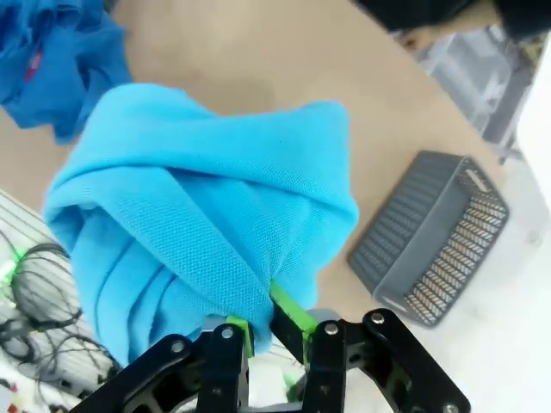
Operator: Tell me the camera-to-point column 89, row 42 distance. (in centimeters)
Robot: Roughly 28.6 centimeters
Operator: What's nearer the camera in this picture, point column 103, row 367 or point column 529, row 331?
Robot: Point column 103, row 367
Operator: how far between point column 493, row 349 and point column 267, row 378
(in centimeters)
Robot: Roughly 124.0 centimeters
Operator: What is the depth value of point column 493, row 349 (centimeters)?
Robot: Roughly 122.0 centimeters
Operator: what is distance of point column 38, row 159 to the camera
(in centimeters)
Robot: Roughly 41.5 centimeters
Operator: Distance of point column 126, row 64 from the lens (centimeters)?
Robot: Roughly 39.4 centimeters
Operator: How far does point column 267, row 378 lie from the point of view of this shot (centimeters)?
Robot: Roughly 79.5 centimeters
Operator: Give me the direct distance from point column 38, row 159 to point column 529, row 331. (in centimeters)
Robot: Roughly 190.3 centimeters
